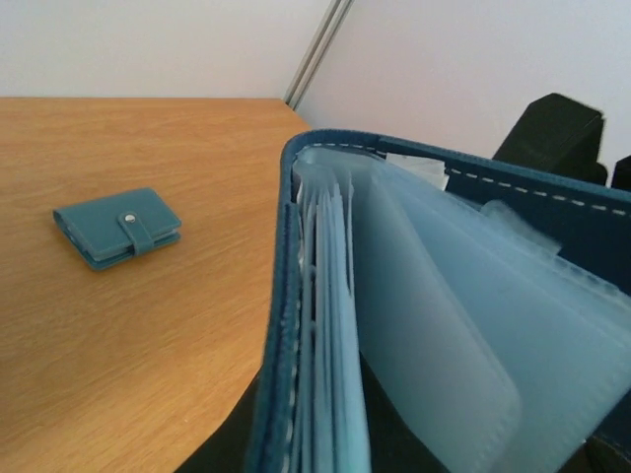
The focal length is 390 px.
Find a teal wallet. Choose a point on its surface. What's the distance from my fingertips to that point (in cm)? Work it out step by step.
Where the fingertips would meet: pixel (315, 370), depth ~ 9.5 cm
Teal wallet: pixel (112, 229), depth ~ 38.5 cm
Ahead = object depth - fingertip depth = 38.5 - 9.5 = 29.0 cm
Right of the fingertips ~ -20.1 cm
Down from the fingertips ~ -3.8 cm
Total distance = sqrt(ahead**2 + right**2 + down**2) = sqrt(29.0**2 + (-20.1)**2 + (-3.8)**2) = 35.5 cm
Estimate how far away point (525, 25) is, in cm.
59.9
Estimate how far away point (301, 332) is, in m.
0.075
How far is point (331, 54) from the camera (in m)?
0.804
